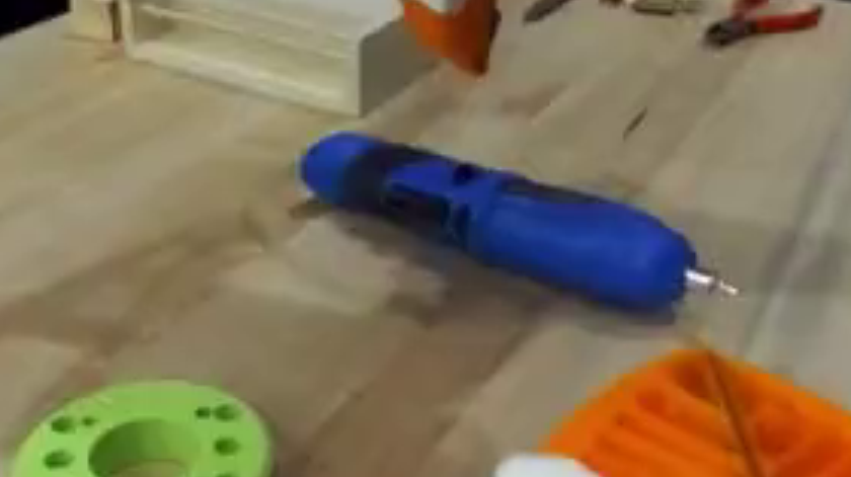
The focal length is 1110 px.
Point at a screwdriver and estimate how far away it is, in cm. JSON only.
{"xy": [578, 241], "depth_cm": 49.8}
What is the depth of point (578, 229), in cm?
49.9
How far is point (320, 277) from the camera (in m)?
0.526
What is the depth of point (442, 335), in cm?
49.0
